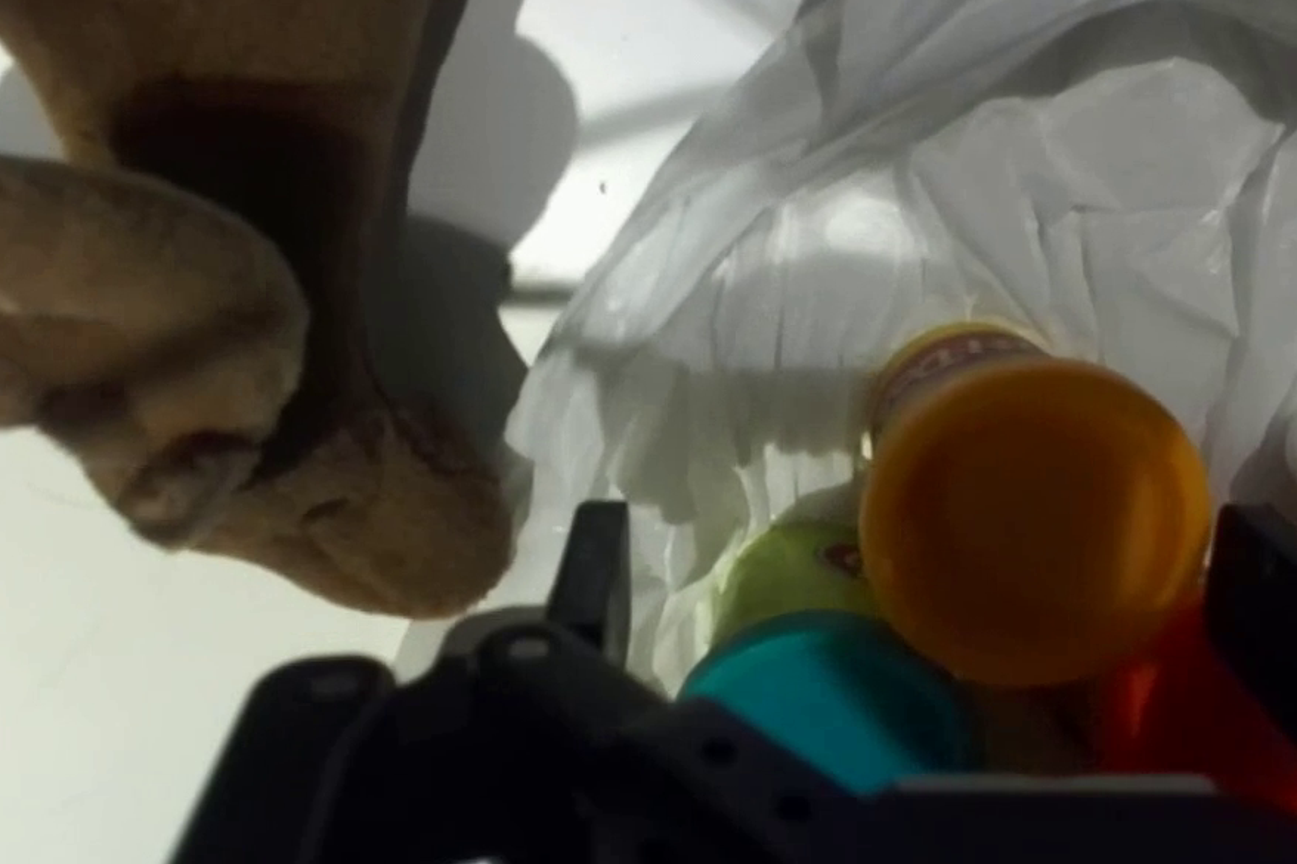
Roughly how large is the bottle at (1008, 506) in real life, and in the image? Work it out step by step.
Real size: about 4.8 cm
Edge pixels: (865, 494), (1211, 524)
Apparent size = sqrt((1211 - 865)^2 + (524 - 494)^2) = 347 px
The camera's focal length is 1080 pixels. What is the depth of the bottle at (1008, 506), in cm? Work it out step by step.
Distance = focal length * real size / apparent size = 1080 * 4.8 / 347 = 14.9 cm
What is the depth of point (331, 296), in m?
0.162
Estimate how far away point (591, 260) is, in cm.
20.4
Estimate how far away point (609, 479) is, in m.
0.189
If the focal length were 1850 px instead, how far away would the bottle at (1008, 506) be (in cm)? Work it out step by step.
Distance = focal length * real size / apparent size = 1850 * 4.8 / 347 = 25.6 cm
